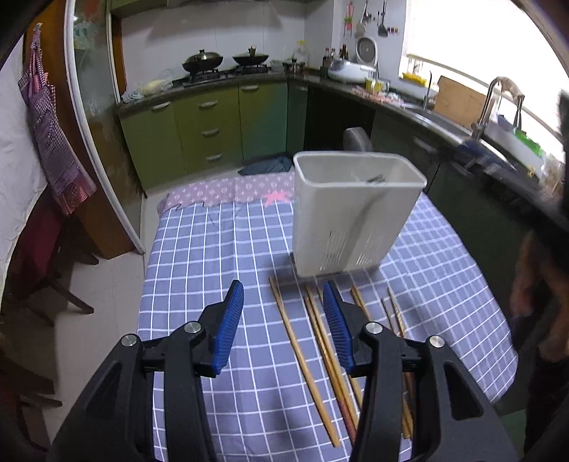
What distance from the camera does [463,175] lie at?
577 millimetres

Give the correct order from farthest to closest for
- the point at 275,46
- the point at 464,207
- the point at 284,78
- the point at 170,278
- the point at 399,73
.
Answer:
the point at 275,46 → the point at 284,78 → the point at 399,73 → the point at 464,207 → the point at 170,278

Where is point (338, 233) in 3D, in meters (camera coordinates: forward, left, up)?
(0.237, -0.061, -0.001)

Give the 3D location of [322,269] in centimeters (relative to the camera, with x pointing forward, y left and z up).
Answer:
(29.3, -5.4, -5.0)

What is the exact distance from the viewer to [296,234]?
0.857ft

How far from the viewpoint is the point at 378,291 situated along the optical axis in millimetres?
286

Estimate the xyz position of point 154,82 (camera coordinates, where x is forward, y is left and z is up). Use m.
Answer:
(1.139, 0.964, 1.125)

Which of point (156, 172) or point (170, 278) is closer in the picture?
point (170, 278)

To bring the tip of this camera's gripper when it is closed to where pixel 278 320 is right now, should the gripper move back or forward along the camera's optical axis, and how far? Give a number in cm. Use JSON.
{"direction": "forward", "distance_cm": 12.9}

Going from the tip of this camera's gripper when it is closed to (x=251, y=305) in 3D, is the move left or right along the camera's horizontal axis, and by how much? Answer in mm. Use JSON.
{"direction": "left", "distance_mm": 41}

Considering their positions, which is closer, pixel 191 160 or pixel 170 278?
pixel 170 278

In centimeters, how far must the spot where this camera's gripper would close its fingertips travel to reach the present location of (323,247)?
13.3

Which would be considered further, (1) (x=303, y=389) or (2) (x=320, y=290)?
(2) (x=320, y=290)

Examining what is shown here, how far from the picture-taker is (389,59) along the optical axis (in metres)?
1.059

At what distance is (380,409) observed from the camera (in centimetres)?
4.1

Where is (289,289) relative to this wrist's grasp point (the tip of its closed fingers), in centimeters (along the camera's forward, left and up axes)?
(16.0, -0.9, -4.2)

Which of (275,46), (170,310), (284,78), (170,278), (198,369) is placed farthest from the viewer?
(275,46)

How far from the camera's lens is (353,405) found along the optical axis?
0.586 feet

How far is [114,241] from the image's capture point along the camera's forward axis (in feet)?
3.530

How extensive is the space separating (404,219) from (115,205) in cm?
122.4

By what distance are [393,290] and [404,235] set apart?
12.6 cm

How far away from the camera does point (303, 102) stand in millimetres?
1355

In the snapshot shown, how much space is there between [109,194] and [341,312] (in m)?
1.196

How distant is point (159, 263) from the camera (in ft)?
1.015

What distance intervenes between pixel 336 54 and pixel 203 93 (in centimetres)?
115.6

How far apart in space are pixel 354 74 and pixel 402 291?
1.462m

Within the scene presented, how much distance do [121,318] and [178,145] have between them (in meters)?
1.237
